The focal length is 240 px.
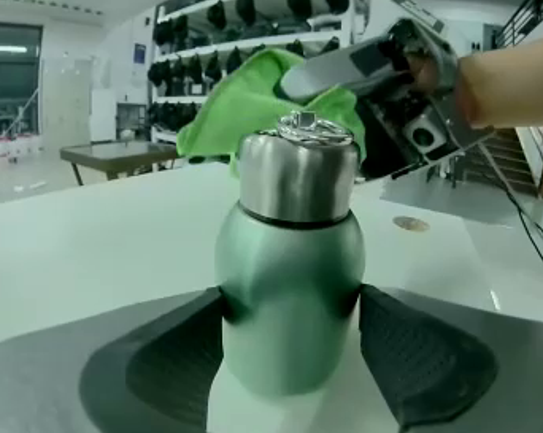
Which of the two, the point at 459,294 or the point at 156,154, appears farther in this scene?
the point at 156,154

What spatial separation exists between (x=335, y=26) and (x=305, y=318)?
1.784m

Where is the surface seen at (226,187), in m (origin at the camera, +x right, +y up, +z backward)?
(-0.086, 0.053, -0.451)

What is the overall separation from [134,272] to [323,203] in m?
0.193

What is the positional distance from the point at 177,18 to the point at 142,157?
61.08 inches

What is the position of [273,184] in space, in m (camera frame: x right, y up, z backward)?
(0.001, 0.011, -0.085)

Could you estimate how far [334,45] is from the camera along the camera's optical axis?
112.2cm

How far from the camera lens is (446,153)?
6.28 inches

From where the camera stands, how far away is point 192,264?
0.738 feet

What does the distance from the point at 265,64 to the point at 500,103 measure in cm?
21.5

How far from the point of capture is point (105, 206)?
311 mm

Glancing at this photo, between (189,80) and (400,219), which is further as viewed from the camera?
(189,80)

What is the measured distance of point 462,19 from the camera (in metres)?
4.360

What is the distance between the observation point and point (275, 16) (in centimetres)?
168.7

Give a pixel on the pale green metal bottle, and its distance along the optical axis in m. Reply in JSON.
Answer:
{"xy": [289, 287], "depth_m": 0.087}

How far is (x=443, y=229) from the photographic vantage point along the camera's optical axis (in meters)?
0.331

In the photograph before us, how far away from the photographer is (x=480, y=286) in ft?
0.682

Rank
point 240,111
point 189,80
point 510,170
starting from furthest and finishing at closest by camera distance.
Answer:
point 510,170 → point 189,80 → point 240,111
